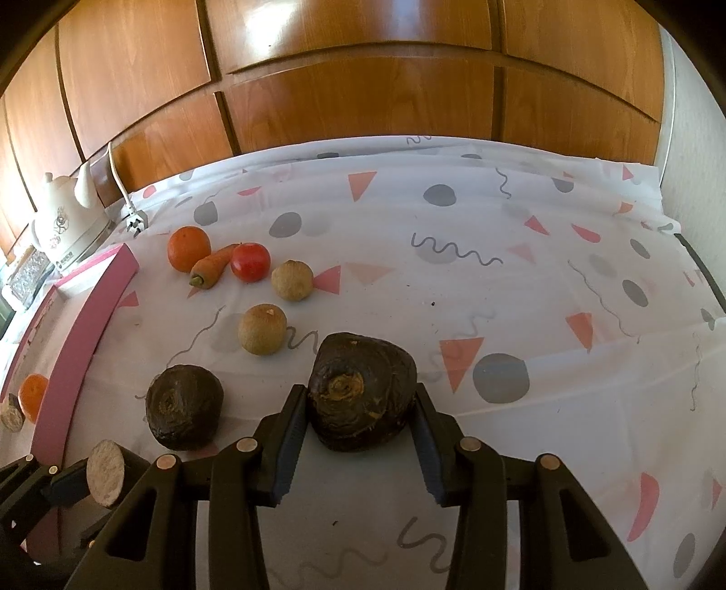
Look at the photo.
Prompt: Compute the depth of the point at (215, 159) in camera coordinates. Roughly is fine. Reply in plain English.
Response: From the viewpoint of this photo, the point at (215, 159) is 35 centimeters away.

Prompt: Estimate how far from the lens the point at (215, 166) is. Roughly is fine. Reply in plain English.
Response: The point at (215, 166) lies at roughly 33 centimeters from the camera.

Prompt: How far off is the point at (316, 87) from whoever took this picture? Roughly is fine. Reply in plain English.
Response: Along the camera's viewing axis, the point at (316, 87) is 28 centimeters out.

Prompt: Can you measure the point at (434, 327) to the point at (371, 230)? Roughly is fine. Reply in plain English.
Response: The distance separating the point at (434, 327) and the point at (371, 230) is roughly 10 centimeters.

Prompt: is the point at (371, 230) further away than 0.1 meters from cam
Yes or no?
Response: yes

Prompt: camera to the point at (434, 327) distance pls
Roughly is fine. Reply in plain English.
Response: The point at (434, 327) is at a depth of 15 centimeters.

